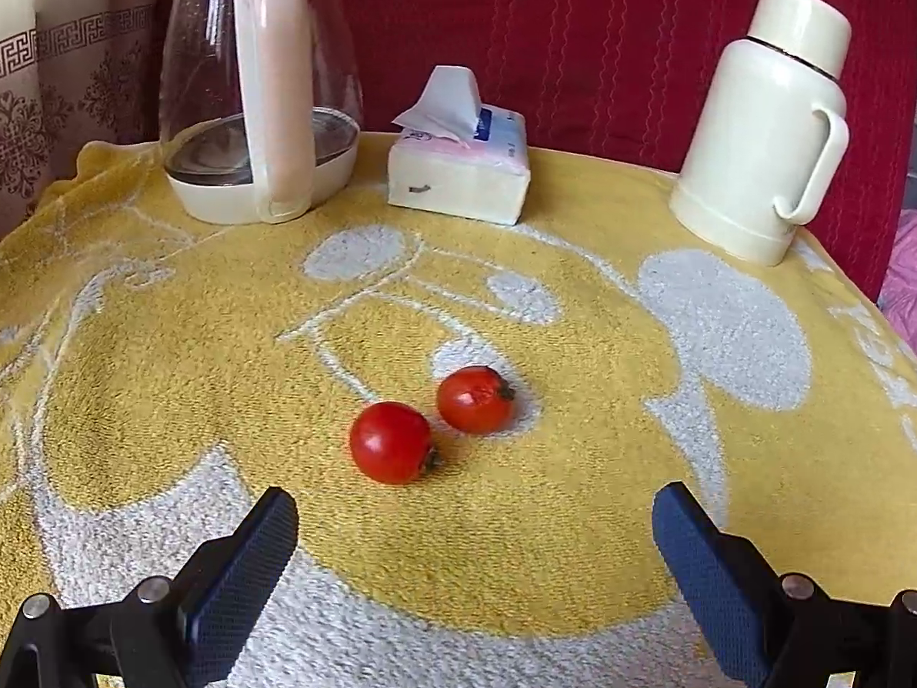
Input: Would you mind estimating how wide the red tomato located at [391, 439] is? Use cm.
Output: 2.8
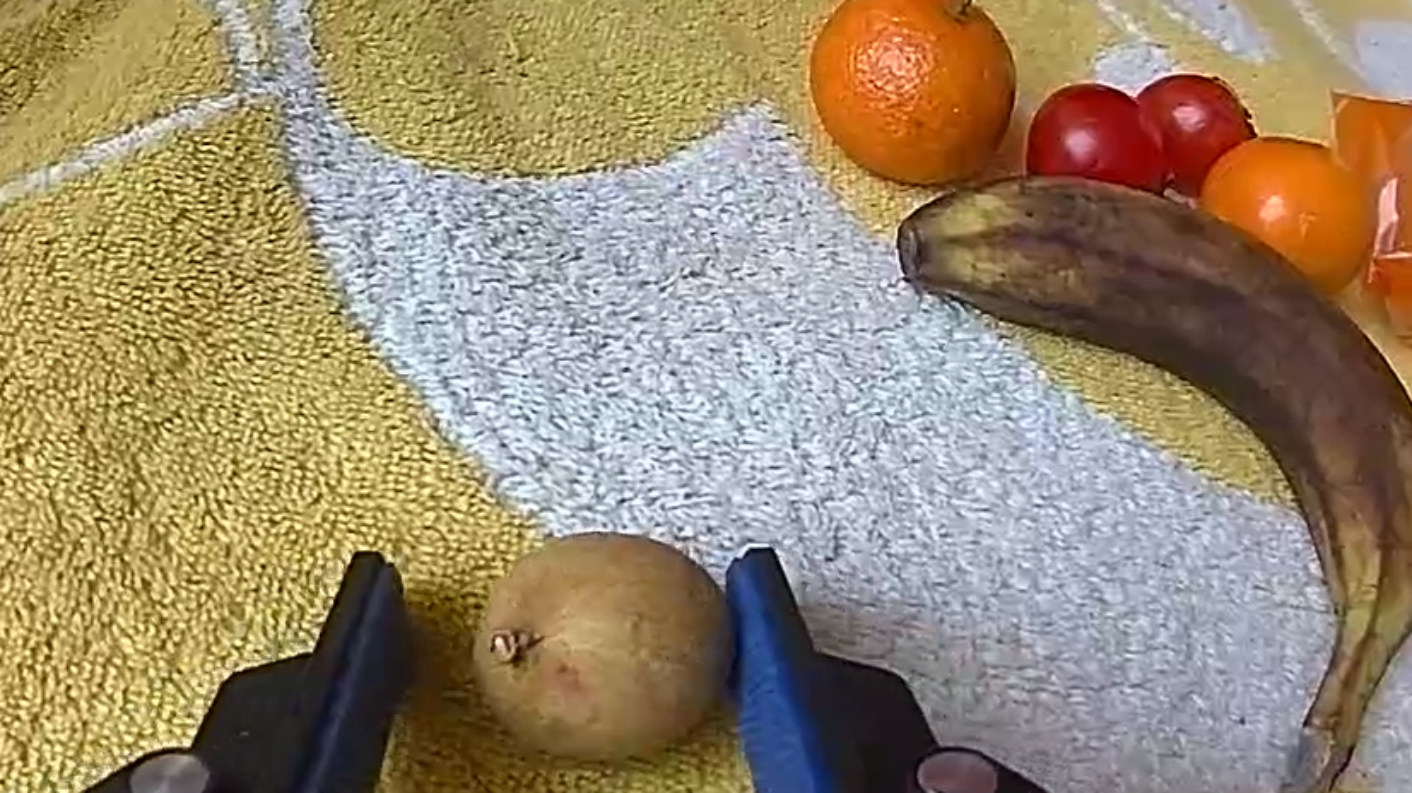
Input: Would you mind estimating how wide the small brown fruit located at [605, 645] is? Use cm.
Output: 2.8
